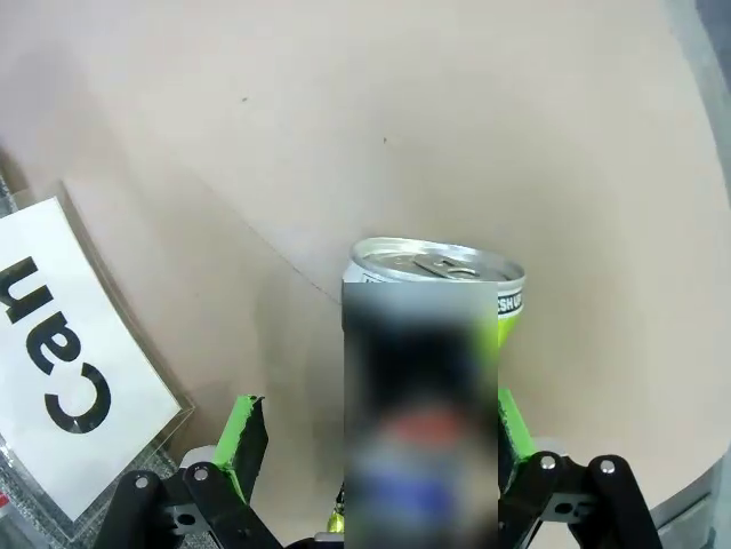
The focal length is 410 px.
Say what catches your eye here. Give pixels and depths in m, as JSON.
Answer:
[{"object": "dark can", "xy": [428, 378], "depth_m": 0.095}]

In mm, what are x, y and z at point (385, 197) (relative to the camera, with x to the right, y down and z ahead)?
(7, -31, 146)

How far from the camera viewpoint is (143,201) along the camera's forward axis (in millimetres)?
147

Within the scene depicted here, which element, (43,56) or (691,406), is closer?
(43,56)

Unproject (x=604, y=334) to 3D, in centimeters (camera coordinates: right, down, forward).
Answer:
(10.7, 2.3, 16.2)

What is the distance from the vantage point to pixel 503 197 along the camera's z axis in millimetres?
146

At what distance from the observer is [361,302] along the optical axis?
0.326 feet

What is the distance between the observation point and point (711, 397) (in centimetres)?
17.4

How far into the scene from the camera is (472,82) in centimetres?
13.4

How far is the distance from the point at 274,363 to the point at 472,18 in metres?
0.156

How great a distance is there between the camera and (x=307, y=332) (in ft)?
0.527

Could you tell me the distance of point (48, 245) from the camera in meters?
0.130

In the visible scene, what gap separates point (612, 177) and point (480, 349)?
0.103 m

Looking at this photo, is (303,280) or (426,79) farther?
(303,280)

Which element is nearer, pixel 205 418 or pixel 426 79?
pixel 426 79

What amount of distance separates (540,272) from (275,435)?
134 millimetres

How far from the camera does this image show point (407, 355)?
0.096 meters

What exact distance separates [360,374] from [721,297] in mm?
197
